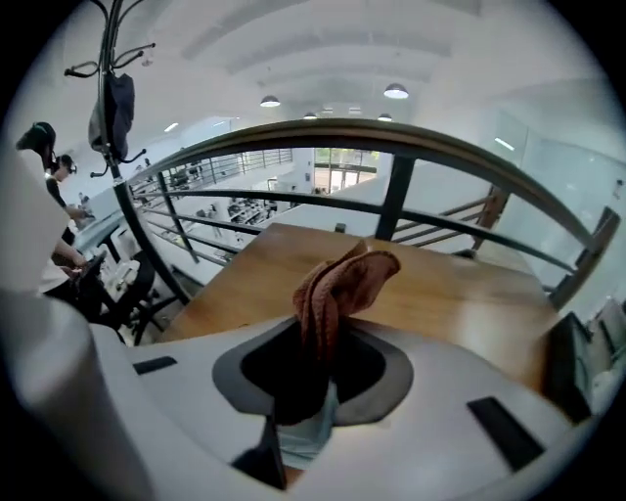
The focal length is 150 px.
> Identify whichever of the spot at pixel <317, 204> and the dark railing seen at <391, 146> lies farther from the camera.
The spot at pixel <317, 204>.
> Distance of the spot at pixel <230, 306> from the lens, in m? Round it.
Roughly 0.22 metres.
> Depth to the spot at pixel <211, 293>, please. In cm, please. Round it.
Roughly 24 centimetres.
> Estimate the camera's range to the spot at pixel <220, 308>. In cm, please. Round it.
Roughly 22 centimetres.
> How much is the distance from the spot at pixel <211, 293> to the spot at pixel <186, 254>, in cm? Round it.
Roughly 152 centimetres.
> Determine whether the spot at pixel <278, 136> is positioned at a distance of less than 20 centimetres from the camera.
No.
